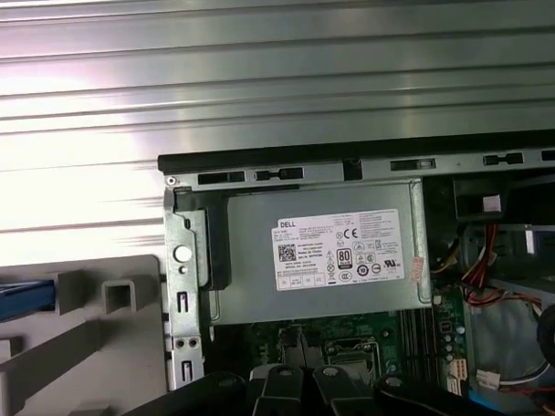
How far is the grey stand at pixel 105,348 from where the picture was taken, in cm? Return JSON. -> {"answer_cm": 35.9}
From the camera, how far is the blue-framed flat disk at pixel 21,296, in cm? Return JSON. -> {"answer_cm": 28.5}
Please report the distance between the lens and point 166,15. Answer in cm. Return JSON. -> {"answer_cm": 38.3}
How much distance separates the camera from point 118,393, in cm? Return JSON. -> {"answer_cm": 35.5}
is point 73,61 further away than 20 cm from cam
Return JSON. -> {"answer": true}
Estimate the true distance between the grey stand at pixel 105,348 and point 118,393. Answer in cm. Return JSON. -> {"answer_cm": 4.7}
